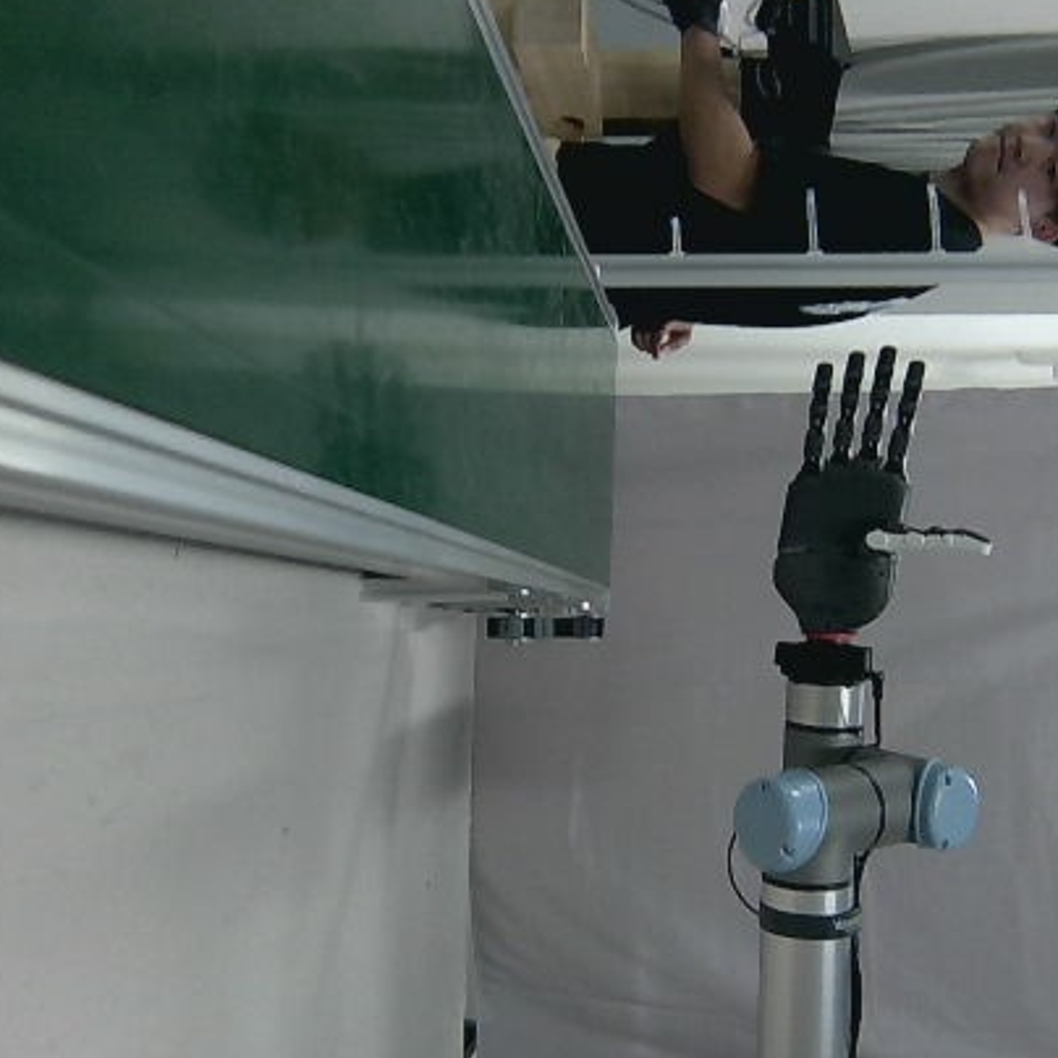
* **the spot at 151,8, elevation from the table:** 0.0 inches
